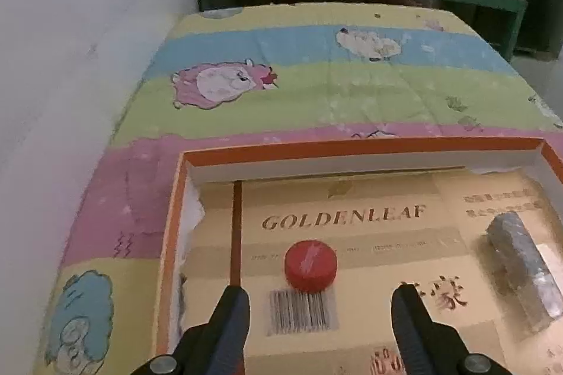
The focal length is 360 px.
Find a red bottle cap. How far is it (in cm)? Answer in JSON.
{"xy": [310, 264], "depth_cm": 20.1}
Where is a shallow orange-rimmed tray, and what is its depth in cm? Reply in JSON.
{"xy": [362, 147], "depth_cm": 26.2}
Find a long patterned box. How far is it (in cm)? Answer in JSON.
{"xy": [524, 271], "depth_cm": 19.9}
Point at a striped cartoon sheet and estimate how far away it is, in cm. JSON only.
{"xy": [328, 82], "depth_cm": 37.3}
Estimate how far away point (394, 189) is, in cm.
26.7
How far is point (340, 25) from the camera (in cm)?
49.4
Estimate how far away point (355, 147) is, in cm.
26.1
